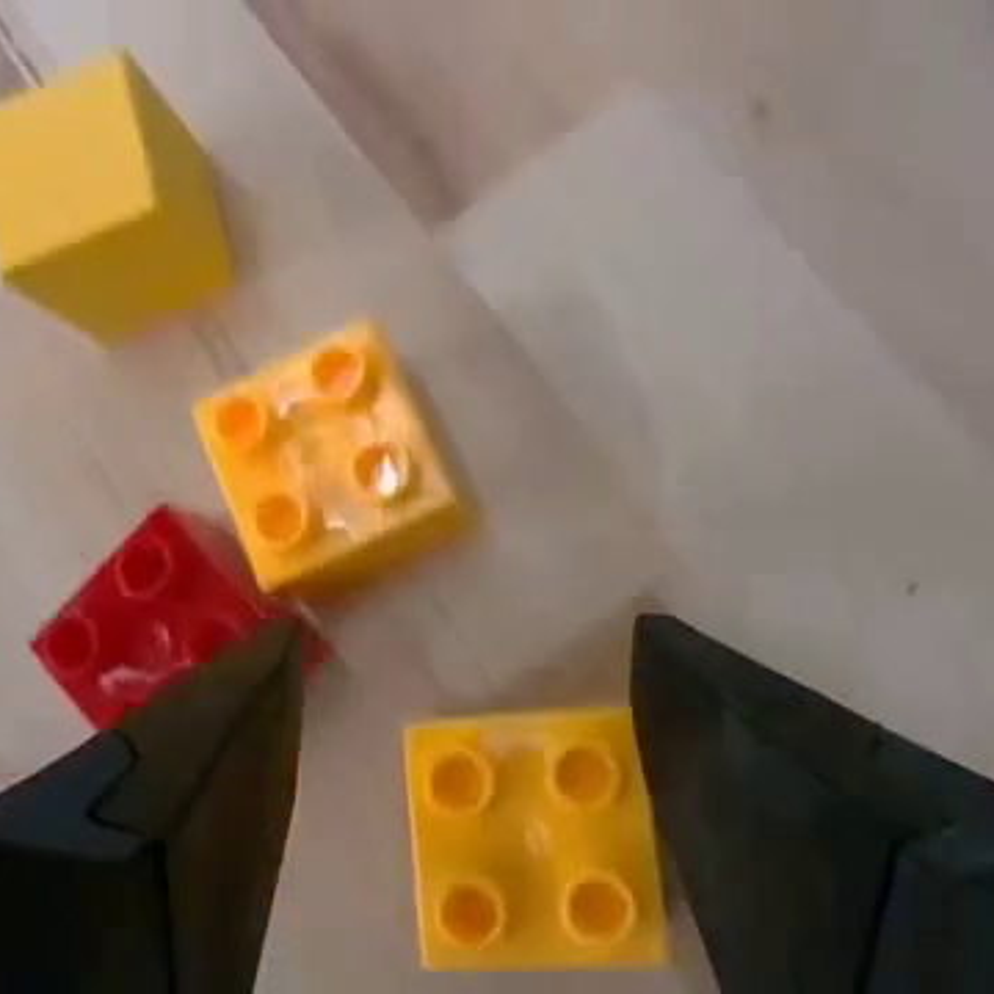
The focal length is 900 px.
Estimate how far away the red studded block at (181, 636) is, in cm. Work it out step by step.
True size ≈ 3.2 cm
Edges: (93, 723), (248, 573)
Apparent size = √((248 - 93)² + (723 - 573)²) = 216 px
Distance from the camera = focal length × true size / apparent size = 900 × 3.2 / 216 = 13.3 cm
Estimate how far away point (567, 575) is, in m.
0.141
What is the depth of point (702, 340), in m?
0.142
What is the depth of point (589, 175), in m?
0.151
